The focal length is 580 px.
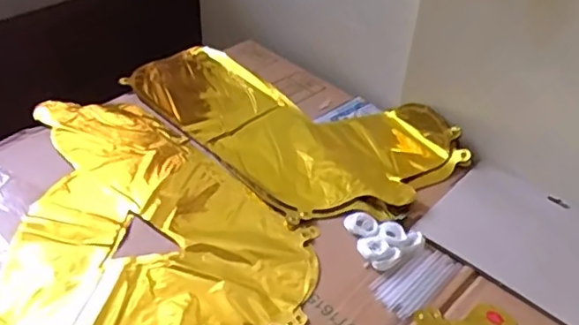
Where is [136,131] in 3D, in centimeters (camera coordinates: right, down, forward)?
(-18.7, -3.8, 71.2)

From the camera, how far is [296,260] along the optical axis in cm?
57.3

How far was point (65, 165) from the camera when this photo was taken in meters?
0.67

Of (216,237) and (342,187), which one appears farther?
(342,187)

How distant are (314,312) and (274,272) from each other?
0.06 meters

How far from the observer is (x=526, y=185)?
677mm

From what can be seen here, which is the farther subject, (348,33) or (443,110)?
(348,33)

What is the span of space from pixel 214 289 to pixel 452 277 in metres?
0.23

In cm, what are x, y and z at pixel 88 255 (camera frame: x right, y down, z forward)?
(-19.2, 8.9, 55.9)

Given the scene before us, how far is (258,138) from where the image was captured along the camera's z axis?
2.330ft

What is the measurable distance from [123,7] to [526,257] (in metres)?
0.86

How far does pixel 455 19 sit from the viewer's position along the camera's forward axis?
0.66 meters

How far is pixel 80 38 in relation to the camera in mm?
1043

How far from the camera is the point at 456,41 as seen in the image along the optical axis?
673 millimetres

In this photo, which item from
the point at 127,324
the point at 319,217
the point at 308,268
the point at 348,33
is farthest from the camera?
the point at 348,33

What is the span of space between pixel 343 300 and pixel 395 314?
1.91 inches

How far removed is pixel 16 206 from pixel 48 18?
1.679 feet

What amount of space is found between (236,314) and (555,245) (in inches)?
13.96

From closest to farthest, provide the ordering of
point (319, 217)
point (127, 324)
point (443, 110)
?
1. point (127, 324)
2. point (319, 217)
3. point (443, 110)

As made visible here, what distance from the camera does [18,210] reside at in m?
0.61

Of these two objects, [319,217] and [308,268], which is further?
[319,217]

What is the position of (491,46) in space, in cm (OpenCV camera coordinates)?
(22.9, -13.2, 66.4)

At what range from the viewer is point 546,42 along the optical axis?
0.64 meters
